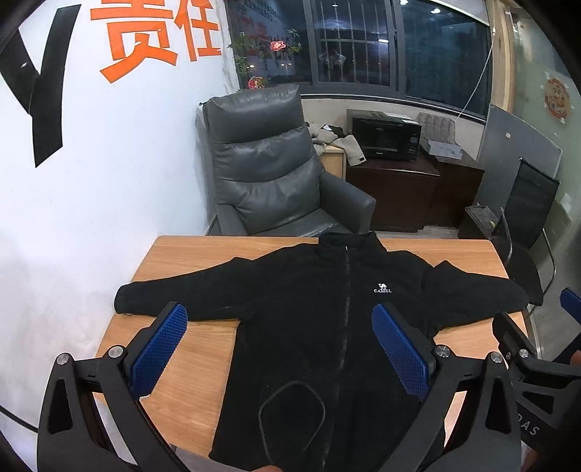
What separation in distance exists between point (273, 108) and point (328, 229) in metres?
0.691

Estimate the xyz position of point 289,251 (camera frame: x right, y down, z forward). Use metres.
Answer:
(0.022, 0.038, 0.662)

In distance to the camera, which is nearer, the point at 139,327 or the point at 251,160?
the point at 139,327

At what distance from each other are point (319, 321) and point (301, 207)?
2.711 ft

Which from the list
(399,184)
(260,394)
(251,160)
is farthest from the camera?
(399,184)

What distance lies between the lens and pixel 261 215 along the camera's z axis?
1.146 metres

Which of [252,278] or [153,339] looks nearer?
[153,339]

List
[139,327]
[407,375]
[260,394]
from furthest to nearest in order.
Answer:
[139,327] > [260,394] > [407,375]

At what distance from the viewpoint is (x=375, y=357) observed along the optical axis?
413 mm

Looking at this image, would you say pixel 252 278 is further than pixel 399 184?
No

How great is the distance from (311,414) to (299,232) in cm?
93.4

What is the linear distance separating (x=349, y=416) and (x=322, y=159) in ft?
4.459

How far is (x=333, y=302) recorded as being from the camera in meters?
0.535

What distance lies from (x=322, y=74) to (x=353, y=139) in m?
0.626

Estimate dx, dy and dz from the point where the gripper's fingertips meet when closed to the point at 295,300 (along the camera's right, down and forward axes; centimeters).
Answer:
(3.5, 12.2, 42.2)

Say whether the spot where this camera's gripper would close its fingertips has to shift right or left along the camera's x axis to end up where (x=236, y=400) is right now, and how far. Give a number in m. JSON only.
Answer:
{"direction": "left", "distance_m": 0.098}

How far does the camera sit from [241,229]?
1050 millimetres

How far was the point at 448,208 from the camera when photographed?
139.2cm

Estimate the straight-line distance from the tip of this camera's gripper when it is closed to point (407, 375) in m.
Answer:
0.085

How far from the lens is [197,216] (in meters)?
1.125

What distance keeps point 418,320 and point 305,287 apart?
31.6 cm

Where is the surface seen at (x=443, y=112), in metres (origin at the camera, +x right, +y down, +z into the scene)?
(1.322, -1.030, 1.216)

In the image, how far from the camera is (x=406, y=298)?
50.1 cm

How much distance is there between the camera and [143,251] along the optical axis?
0.735 metres

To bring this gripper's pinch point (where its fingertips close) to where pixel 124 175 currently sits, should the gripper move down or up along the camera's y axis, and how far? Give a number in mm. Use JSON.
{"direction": "up", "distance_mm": 257}

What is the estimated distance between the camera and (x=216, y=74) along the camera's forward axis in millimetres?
1097

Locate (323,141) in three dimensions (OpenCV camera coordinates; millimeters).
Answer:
(266, -625, 1303)
